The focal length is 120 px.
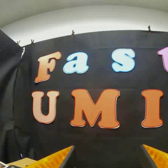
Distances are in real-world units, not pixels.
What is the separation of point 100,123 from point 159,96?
491mm

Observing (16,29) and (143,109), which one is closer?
(143,109)

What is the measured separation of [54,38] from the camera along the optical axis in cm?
136.0

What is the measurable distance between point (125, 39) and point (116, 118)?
82.5 centimetres

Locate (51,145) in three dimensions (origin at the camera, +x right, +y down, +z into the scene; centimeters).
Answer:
(-30.5, 58.2, 91.4)

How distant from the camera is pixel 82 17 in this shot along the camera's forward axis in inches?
76.60

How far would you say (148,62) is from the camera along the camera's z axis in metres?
0.892

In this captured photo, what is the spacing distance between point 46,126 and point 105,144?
0.529 m

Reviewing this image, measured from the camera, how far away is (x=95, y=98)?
35.52 inches

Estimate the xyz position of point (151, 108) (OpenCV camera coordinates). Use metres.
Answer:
(0.468, 0.191, 0.751)

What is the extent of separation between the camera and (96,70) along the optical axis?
3.236 ft

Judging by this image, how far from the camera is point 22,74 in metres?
1.274

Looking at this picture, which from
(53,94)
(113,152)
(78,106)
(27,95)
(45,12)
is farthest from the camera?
(45,12)

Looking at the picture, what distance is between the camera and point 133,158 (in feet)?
2.171

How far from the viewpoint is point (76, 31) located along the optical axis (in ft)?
4.504

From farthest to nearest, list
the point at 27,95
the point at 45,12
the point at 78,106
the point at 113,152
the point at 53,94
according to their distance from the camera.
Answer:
the point at 45,12 > the point at 27,95 > the point at 53,94 > the point at 78,106 > the point at 113,152

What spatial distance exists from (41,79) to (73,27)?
4.071ft

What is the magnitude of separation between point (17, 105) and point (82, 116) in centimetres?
74.2

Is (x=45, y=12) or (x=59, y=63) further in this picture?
(x=45, y=12)

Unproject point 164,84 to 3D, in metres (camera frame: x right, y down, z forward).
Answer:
(0.603, -0.011, 0.788)

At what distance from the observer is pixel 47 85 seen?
1102 mm

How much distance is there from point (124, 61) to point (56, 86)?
0.620 metres

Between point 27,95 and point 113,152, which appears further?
point 27,95
